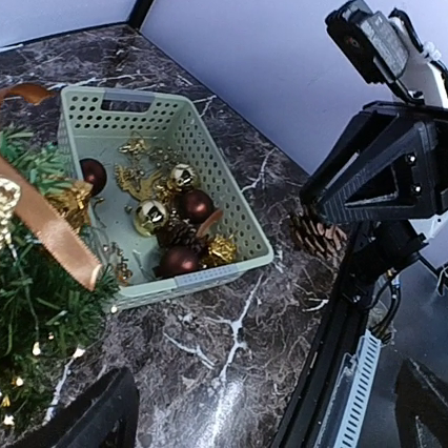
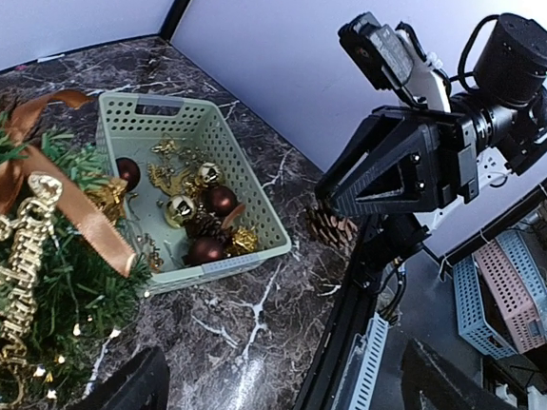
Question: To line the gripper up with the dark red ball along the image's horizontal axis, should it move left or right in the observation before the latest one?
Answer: left

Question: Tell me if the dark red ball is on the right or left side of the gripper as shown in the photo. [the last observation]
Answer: left

